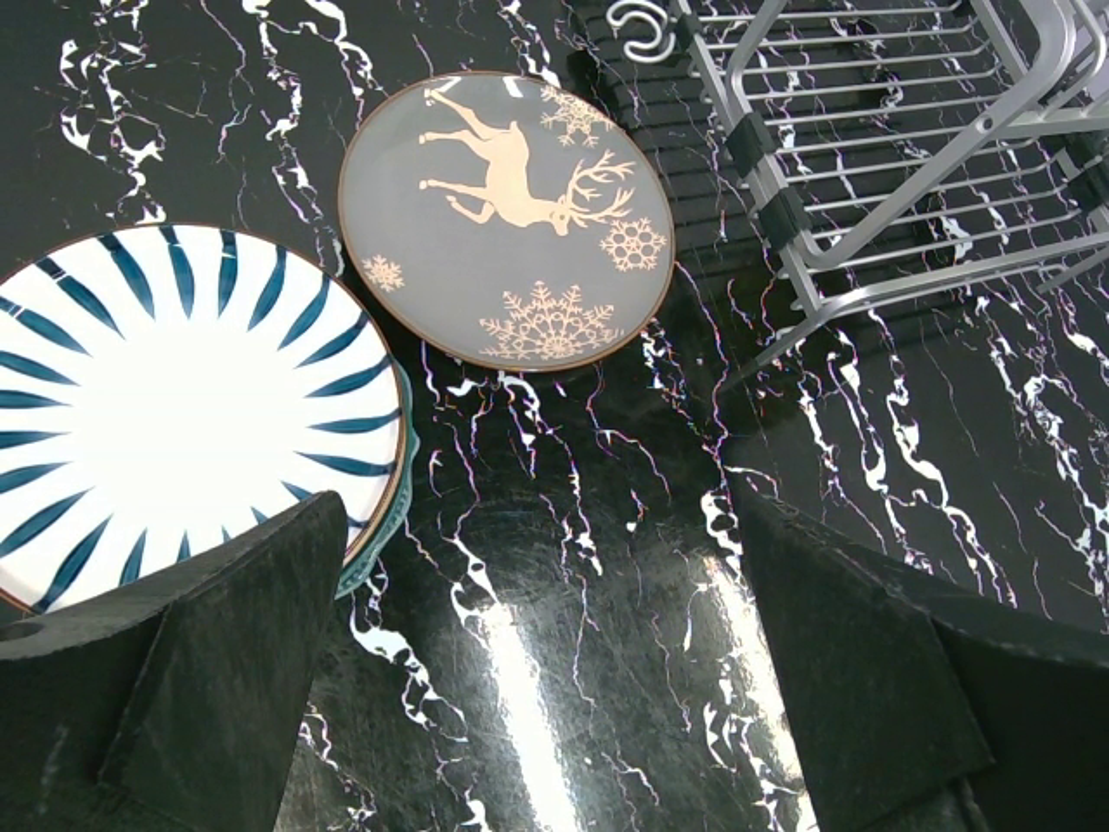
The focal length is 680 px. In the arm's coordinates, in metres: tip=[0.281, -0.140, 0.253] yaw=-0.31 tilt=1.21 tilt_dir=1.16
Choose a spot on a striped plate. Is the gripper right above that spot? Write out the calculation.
Striped plate: at (198, 382)
Spot straight below the gripper: (435, 595)
Error right in the image: about -0.128 m
Error up in the image: about 0.095 m
Image right, in the arm's axes = (cos(yaw), sin(yaw)) = (cos(-0.31), sin(-0.31)) = (0.952, -0.305)
Image up, in the arm's axes = (-sin(yaw), cos(yaw)) = (0.305, 0.952)
Move = error right * image right + error up * image up = -0.128 * (0.952, -0.305) + 0.095 * (0.305, 0.952) = (-0.093, 0.129) m
Goal = tip + move = (0.281, -0.140) + (-0.093, 0.129) = (0.188, -0.011) m
Distance to move = sqrt((-0.093)^2 + 0.129^2) = 0.159 m
Lined up (within 0.02 m)? 0.159 >= 0.02, so no
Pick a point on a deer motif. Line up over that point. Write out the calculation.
Deer motif: at (506, 198)
Spot straight below the gripper: (435, 595)
Error right in the image: about 0.026 m
Error up in the image: about 0.250 m
Image right, in the arm's axes = (cos(yaw), sin(yaw)) = (cos(-0.31), sin(-0.31)) = (0.952, -0.305)
Image up, in the arm's axes = (-sin(yaw), cos(yaw)) = (0.305, 0.952)
Move = error right * image right + error up * image up = 0.026 * (0.952, -0.305) + 0.250 * (0.305, 0.952) = (0.101, 0.230) m
Goal = tip + move = (0.281, -0.140) + (0.101, 0.230) = (0.382, 0.090) m
Distance to move = sqrt(0.101^2 + 0.230^2) = 0.251 m
Lined up before the move (within 0.02 m)? 0.251 >= 0.02, so no
